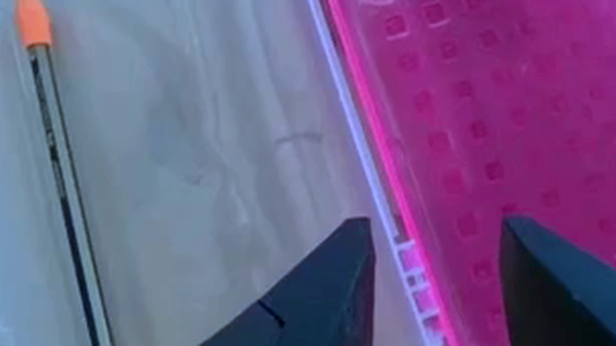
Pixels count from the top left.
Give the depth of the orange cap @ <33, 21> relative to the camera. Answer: roughly 268 mm
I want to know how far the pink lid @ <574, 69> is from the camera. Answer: roughly 252 mm
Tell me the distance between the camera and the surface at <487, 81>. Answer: roughly 255 mm
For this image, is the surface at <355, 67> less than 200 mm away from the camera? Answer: nope
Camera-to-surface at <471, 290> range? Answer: roughly 244 mm
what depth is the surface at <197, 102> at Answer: roughly 264 mm
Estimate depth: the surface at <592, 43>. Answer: roughly 253 mm
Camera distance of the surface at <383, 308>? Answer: roughly 247 mm
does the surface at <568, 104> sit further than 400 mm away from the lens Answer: nope
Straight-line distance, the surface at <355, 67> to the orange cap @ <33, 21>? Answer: roughly 130 mm
